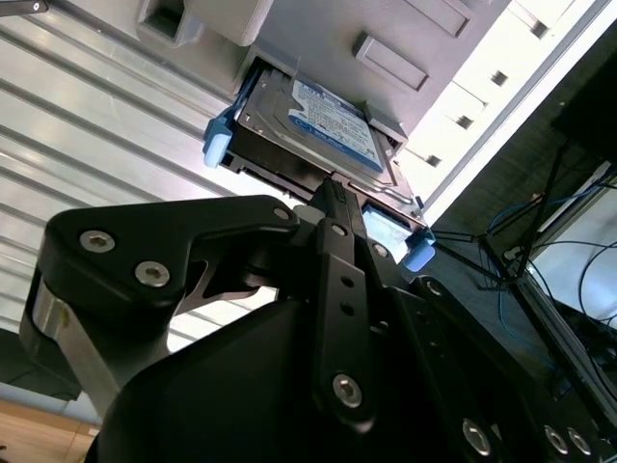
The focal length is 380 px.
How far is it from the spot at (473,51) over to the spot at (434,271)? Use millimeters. About 1266 millimeters, straight-line.
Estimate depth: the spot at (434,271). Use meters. It's roughly 1.458 meters from the lens.
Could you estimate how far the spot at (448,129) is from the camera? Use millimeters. 315 millimeters from the camera.
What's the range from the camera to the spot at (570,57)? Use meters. About 0.284 meters from the camera.
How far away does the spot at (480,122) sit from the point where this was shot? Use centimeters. Roughly 31.2 centimeters.
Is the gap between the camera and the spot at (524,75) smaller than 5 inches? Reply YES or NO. NO.
